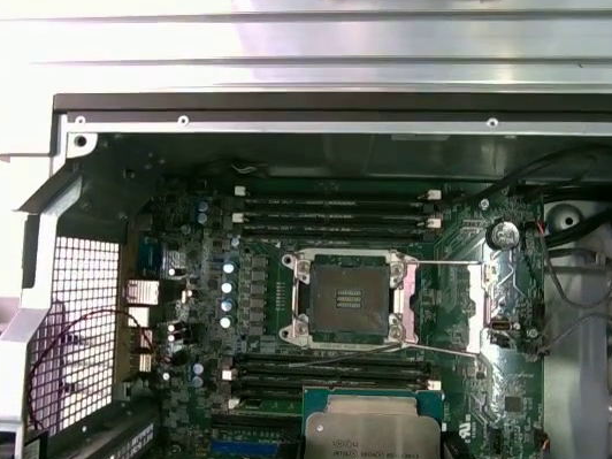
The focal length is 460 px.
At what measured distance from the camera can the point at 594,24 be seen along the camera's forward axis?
363 mm

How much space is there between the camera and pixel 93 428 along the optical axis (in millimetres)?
282

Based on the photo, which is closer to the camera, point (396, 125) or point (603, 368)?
point (396, 125)

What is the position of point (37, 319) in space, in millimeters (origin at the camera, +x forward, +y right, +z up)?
(214, -128, -43)

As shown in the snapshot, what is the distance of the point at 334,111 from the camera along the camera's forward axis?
0.663ft

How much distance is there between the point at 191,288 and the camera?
0.35 metres

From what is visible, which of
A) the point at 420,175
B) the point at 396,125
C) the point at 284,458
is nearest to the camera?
the point at 284,458

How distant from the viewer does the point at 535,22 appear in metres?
0.37

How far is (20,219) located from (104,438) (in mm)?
143

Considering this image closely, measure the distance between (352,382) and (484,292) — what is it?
0.384 ft

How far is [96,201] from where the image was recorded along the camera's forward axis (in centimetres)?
25.2

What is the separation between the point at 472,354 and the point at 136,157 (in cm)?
26.6

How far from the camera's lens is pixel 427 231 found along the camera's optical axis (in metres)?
0.34

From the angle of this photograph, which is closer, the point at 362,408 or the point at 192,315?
the point at 362,408

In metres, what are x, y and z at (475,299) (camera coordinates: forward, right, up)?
(0.330, 0.124, -0.051)

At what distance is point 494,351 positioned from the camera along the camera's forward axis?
0.33 m

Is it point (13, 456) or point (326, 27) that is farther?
point (326, 27)

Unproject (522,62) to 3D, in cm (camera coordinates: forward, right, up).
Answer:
(36.6, 17.5, 13.4)

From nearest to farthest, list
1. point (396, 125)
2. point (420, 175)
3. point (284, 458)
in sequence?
1. point (284, 458)
2. point (396, 125)
3. point (420, 175)

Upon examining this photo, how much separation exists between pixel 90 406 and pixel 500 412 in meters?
0.28

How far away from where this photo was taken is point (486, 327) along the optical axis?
0.33 m

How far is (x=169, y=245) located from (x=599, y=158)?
11.55 inches

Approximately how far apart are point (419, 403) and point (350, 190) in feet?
0.71
